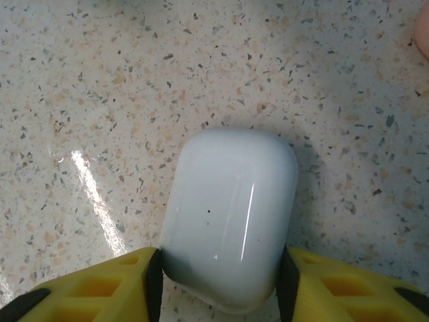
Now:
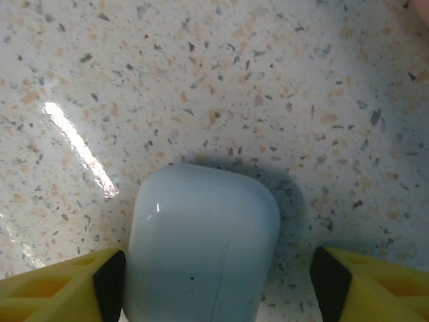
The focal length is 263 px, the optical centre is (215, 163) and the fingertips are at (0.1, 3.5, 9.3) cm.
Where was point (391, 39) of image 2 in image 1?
[400, 66]
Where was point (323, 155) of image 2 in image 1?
[347, 147]
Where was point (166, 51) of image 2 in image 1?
[230, 58]
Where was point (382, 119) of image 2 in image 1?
[395, 122]
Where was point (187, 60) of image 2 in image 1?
[245, 65]
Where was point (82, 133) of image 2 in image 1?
[152, 110]
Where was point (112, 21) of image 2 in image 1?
[193, 34]
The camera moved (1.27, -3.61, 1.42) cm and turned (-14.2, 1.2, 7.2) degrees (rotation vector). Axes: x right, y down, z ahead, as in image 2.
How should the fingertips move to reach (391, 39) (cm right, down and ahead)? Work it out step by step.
Same point in image 1: (400, 66)
Lens distortion: small
Without the rotation = (400, 66) rotated by (14.2, -1.2, -7.2) degrees = (399, -42)
Disparity in y = -42 - 39 = -81 px
Pixels from centre = -42 - 163 = -205 px
Depth = (focal length · move down - pixels from centre · move ahead) / disparity = (263 · (-3.61) - (-205) · 1.42) / (-81) = (-949.43 - (-291.1)) / (-81) = -658.33 / (-81) = 8.1 cm
Right of the camera = (x - centre x) · depth / focal length = (391 - 215) · 8.1 / 263 = 5.4 cm
Down from the camera = (y - centre y) · depth / focal length = (39 - 163) · 8.1 / 263 = -3.8 cm
Offset = (right, down, depth) - fingertips = (5.4, -3.8, 8.1) - (0.1, 3.5, 9.3) = (5.3, -7.3, -1.2) cm
Between the fingers? no
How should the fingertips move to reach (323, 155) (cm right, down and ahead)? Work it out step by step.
Same point in image 1: (347, 147)
Lens distortion: small
Without the rotation = (347, 147) rotated by (14.2, -1.2, -7.2) degrees = (340, 63)
Disparity in y = 63 - 155 = -92 px
Pixels from centre = 63 - 163 = -100 px
Depth = (focal length · move down - pixels from centre · move ahead) / disparity = (263 · (-3.61) - (-100) · 1.42) / (-92) = (-949.43 - (-142)) / (-92) = -807.43 / (-92) = 8.8 cm
Right of the camera = (x - centre x) · depth / focal length = (323 - 215) · 8.8 / 263 = 3.6 cm
Down from the camera = (y - centre y) · depth / focal length = (155 - 163) · 8.8 / 263 = -0.3 cm
Offset = (right, down, depth) - fingertips = (3.6, -0.3, 8.8) - (0.1, 3.5, 9.3) = (3.5, -3.8, -0.5) cm
Between the fingers? no
